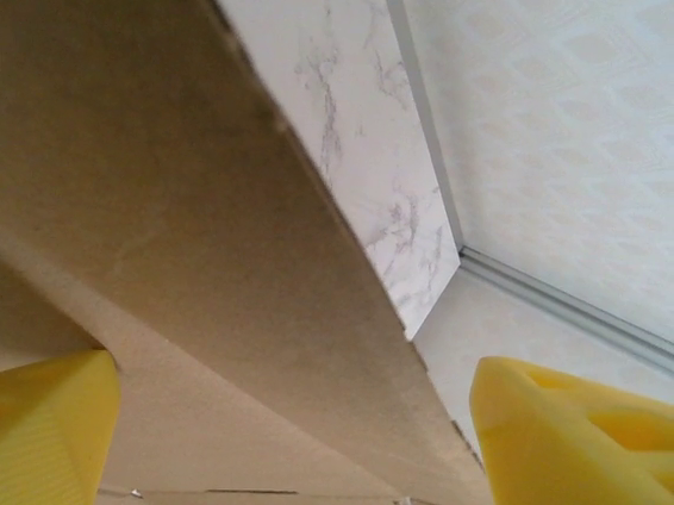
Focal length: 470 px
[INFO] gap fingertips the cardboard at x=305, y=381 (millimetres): 3
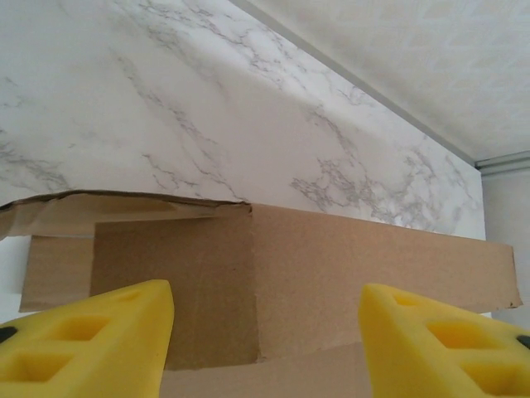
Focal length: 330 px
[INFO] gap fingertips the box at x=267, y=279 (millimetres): 10
